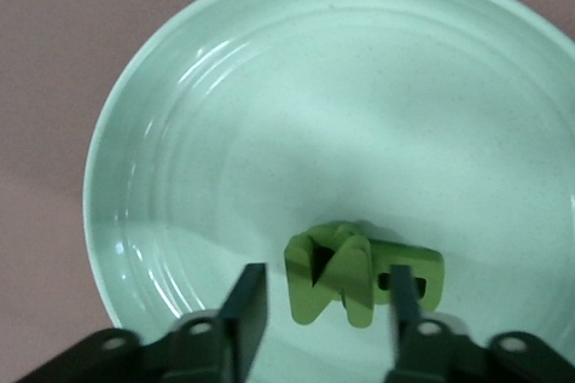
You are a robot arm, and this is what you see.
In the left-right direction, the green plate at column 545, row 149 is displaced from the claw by 0.075 meters right.
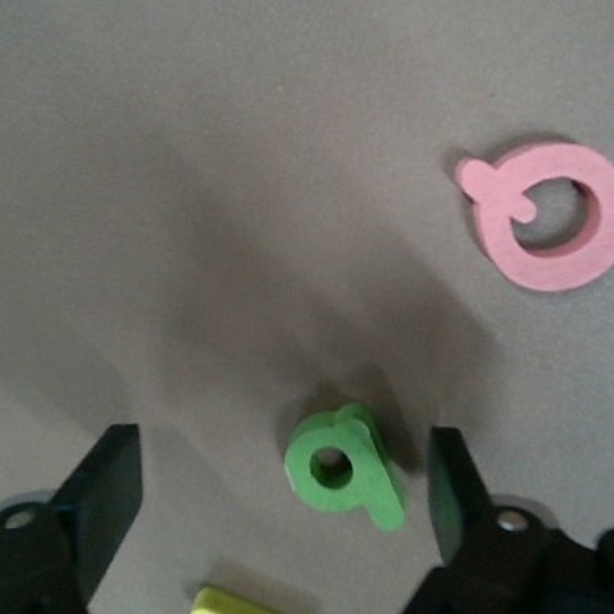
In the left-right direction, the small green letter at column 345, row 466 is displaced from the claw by 0.016 meters right.
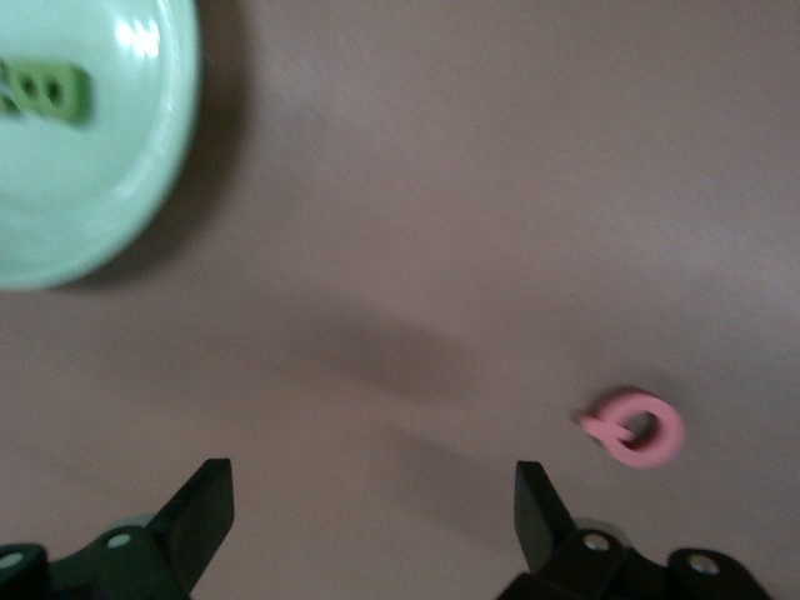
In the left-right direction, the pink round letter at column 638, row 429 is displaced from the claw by 0.113 meters right.
